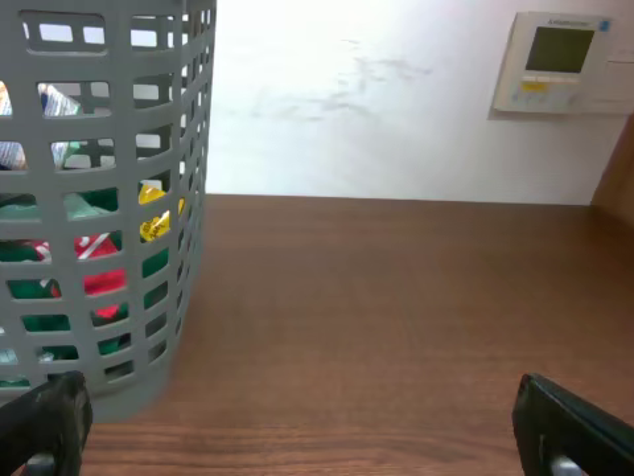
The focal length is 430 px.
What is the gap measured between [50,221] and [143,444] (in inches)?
6.41

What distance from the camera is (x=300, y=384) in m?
0.324

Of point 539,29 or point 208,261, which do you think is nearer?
point 208,261

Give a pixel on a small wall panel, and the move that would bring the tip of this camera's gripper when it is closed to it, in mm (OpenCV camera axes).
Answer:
(562, 58), offset (327, -271, 477)

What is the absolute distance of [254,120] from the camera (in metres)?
0.574

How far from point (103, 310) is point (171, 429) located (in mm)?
99

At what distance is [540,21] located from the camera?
544 millimetres

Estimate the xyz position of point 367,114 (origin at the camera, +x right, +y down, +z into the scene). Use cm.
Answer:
(6.9, -16.9, 58.8)

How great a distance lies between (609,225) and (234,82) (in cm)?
58.3

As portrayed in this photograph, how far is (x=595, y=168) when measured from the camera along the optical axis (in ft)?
2.213

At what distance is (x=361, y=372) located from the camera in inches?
13.43

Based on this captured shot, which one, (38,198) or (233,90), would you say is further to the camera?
(233,90)

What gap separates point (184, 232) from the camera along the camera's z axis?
26.2cm

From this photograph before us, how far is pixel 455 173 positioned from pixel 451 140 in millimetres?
55

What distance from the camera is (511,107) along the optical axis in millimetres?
600

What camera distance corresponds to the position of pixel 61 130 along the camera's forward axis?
6.39 inches

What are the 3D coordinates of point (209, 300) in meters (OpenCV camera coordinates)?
(-0.101, 0.059, 0.400)

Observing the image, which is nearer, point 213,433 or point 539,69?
point 213,433
